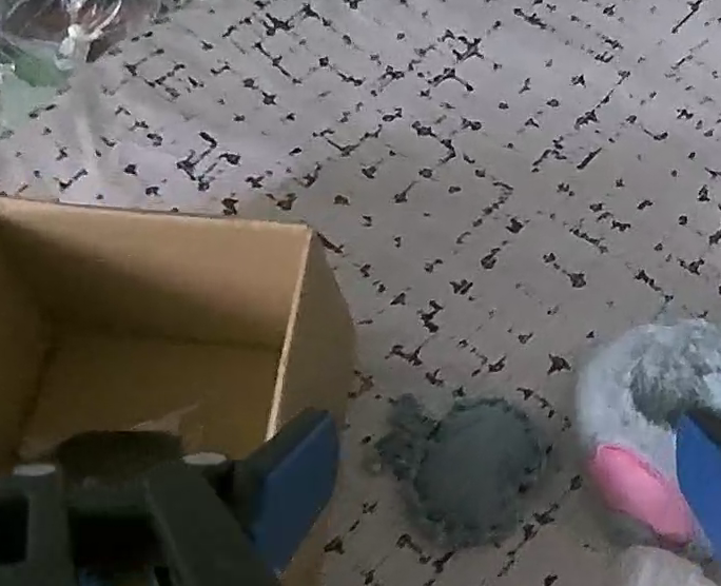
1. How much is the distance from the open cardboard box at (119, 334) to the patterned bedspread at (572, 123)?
About 26.1 centimetres.
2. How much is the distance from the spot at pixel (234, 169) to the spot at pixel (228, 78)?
About 6.9 centimetres.
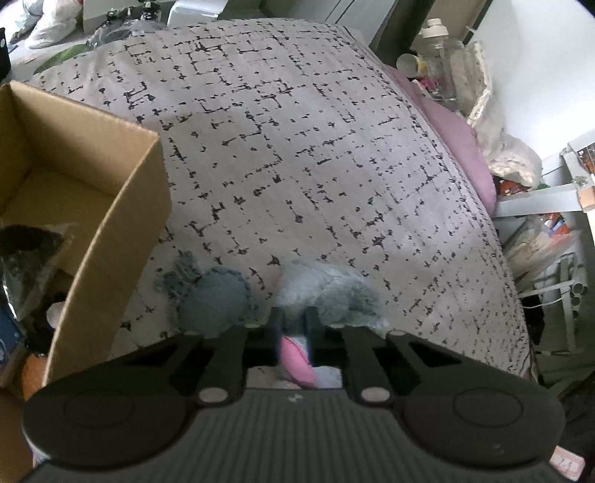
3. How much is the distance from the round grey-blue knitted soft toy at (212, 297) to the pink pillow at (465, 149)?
About 51.2 centimetres.
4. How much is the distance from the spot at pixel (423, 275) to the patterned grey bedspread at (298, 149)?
About 19.3 centimetres.
